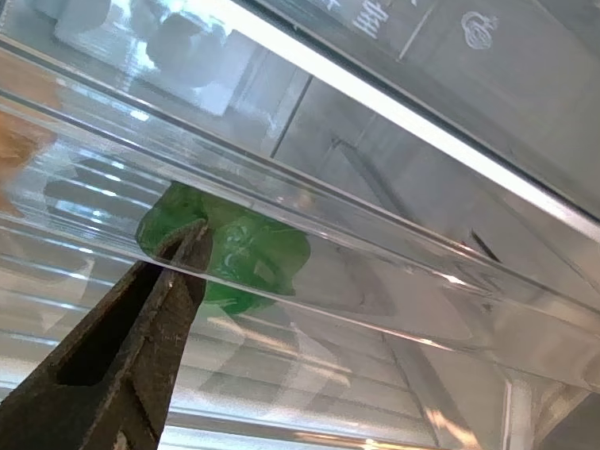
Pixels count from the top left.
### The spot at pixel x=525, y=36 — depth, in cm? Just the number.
28.3

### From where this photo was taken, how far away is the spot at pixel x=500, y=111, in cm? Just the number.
30.5

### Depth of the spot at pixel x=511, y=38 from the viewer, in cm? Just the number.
28.3

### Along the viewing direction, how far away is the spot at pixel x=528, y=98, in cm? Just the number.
30.2

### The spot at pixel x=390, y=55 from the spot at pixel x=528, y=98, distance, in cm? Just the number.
9.5

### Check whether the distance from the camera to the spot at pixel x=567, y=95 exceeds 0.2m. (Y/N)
Y.

